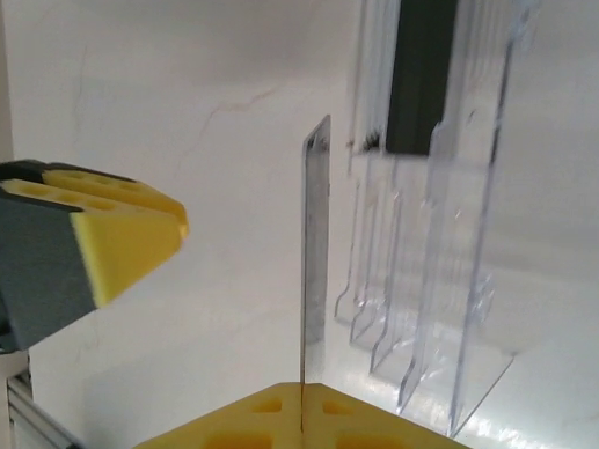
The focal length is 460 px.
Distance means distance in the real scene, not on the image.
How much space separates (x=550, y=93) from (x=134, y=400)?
47.5 cm

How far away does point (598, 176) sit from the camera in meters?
0.21

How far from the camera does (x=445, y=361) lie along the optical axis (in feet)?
0.87

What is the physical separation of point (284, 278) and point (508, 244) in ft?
0.52

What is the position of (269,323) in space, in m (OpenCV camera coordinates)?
(-0.023, 0.077, 0.351)

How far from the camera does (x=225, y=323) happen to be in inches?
15.03

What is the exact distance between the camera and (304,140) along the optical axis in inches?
12.39

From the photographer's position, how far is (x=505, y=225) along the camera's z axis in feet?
0.78

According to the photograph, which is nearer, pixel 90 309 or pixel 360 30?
pixel 90 309

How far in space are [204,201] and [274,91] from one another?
0.11m

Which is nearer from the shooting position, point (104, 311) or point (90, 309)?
point (90, 309)

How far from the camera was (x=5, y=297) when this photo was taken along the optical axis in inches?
6.23

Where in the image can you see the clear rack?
(439, 197)

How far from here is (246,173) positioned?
1.153ft

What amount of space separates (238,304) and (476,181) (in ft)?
0.69

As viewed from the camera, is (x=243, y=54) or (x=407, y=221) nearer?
(x=407, y=221)

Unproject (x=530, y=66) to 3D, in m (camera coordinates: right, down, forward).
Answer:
(0.113, -0.078, 0.226)

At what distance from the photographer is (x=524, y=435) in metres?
0.24
